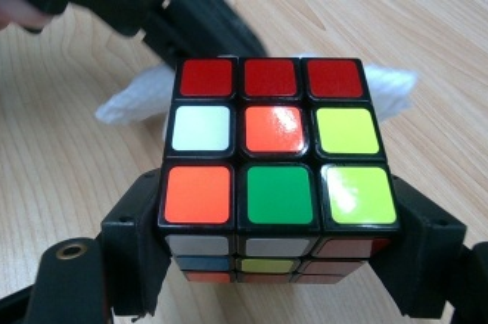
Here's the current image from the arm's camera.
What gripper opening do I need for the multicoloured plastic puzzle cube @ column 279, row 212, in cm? Approx. 4.8 cm
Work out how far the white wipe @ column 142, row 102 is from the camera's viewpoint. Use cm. Approx. 12.8 cm
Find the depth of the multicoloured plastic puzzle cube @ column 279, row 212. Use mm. Approx. 63 mm
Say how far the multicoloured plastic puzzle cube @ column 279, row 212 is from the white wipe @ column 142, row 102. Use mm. Approx. 88 mm
